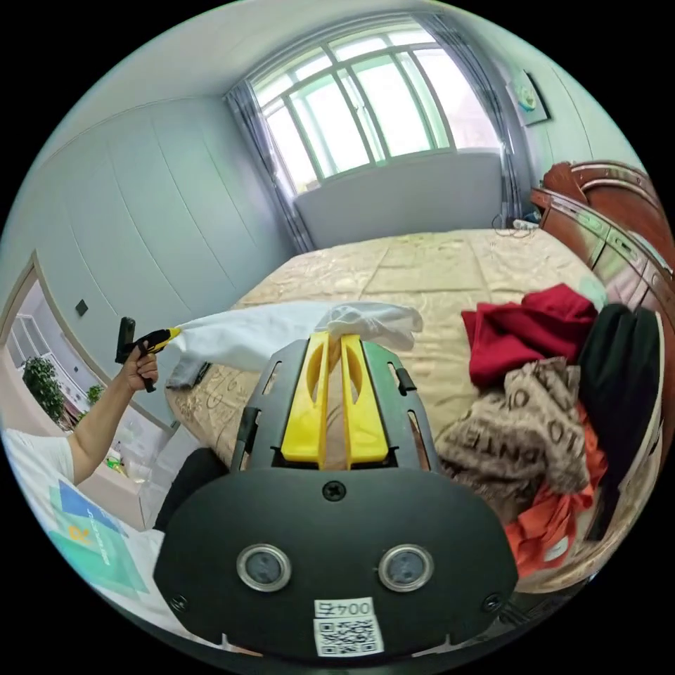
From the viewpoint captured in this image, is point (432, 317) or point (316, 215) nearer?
point (432, 317)

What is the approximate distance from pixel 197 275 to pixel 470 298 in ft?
6.826

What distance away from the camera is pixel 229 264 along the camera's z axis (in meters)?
1.782

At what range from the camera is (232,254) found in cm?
178.2

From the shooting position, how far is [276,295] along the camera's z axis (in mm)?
1231

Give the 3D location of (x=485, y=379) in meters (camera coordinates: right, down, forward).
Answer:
(0.309, 0.078, 0.346)

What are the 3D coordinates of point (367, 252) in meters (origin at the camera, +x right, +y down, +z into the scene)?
(0.197, -0.623, 1.283)

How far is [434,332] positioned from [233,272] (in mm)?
2016

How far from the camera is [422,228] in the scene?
1.586 metres

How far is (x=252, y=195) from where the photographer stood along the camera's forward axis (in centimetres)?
178.7

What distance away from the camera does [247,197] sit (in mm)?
1751

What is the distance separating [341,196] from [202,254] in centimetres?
151.9

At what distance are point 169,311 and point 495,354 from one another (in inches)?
83.20

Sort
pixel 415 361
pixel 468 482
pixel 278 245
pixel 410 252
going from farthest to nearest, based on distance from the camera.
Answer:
pixel 278 245, pixel 410 252, pixel 415 361, pixel 468 482

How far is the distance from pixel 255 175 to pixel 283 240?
0.929 meters

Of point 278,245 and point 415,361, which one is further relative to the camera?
point 278,245

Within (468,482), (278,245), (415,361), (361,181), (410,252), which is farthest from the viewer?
(278,245)

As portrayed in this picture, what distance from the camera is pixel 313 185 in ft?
6.206

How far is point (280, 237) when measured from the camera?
226.2cm

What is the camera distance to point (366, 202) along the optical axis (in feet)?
5.507

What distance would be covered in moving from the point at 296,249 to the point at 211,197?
1.259m

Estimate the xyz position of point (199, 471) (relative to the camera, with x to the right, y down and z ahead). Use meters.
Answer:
(-0.431, 0.396, 0.439)

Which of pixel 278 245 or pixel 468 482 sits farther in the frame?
pixel 278 245
